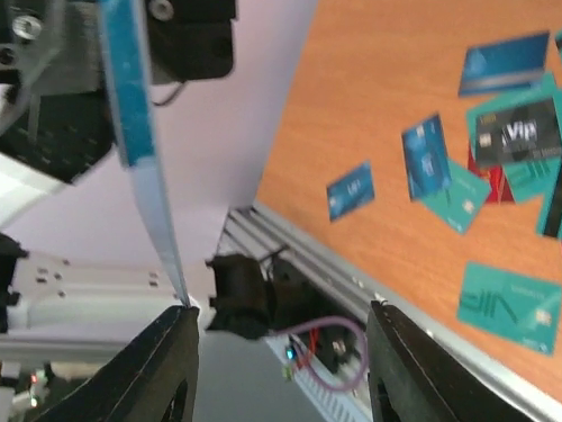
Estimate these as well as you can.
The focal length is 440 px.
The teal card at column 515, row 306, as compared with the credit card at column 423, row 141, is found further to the right in the image.
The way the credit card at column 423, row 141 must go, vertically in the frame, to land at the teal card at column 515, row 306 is down.
